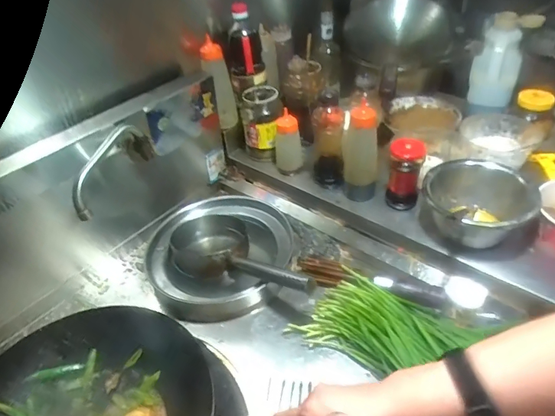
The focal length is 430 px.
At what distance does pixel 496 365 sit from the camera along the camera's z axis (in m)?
0.354

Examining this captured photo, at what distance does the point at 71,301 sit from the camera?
896 millimetres

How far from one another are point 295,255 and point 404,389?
54.5 cm

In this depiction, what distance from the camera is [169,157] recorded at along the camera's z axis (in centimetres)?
110.2

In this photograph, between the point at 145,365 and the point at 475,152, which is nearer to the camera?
the point at 145,365

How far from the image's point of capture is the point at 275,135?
100.1 cm

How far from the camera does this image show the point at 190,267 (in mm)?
919

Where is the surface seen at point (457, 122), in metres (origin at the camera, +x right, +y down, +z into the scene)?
(0.451, -0.214, 1.070)

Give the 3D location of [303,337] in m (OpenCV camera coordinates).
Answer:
(0.047, 0.234, 0.772)

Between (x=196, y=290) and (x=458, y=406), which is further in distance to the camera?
(x=196, y=290)

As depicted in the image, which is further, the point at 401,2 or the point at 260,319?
the point at 401,2

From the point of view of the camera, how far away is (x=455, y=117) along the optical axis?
1.086 metres

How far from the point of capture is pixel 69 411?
0.655m

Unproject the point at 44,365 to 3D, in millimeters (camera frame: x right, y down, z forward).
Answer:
(-366, 246, 669)

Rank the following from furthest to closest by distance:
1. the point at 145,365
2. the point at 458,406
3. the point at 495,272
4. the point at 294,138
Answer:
the point at 294,138 > the point at 495,272 > the point at 145,365 > the point at 458,406

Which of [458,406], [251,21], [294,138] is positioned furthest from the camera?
[251,21]

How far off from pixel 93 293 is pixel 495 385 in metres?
0.812

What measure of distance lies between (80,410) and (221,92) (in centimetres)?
70.2

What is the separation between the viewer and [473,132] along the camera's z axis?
3.436 ft

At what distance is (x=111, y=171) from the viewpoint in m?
1.108

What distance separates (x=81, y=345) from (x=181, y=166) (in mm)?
534

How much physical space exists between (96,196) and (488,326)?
947 mm

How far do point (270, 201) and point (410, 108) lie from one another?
0.461 meters
